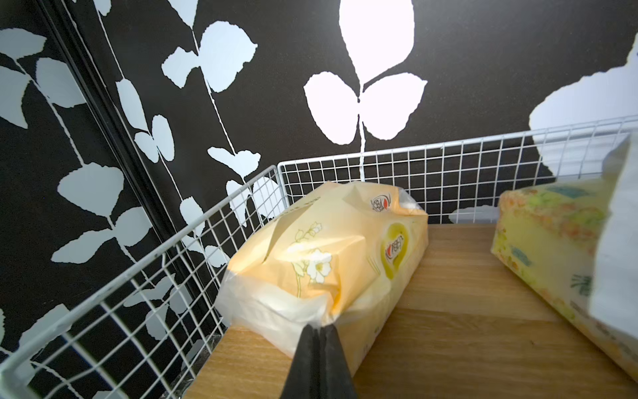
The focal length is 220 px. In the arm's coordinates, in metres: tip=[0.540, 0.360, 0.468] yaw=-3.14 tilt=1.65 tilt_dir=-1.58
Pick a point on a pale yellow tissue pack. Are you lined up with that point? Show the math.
Pale yellow tissue pack: at (324, 268)
Where the gripper would land if lowered vertically: (331, 388)
Gap right in the image ≈ 0.007 m (as if seen from straight overhead; perspective puts the point's pixel left of the landing spot)
Gap up in the image ≈ 0.020 m
Image right, in the arm's axes = (cos(yaw), sin(yaw)) = (cos(-3.14), sin(-3.14)) = (-1.000, -0.002)
Image up, in the arm's axes = (-sin(yaw), cos(yaw)) = (0.002, -1.000)
Move = gap right × image right + gap up × image up = 0.007 × (-1.000, -0.002) + 0.020 × (0.002, -1.000) = (-0.007, -0.020) m
Target = tip + move = (0.540, 0.360) + (-0.007, -0.020) = (0.533, 0.340) m
Length of the move = √((-0.007)² + (-0.020)²) = 0.021 m
Lined up (within 0.02 m)? 0.021 ≥ 0.02, so no
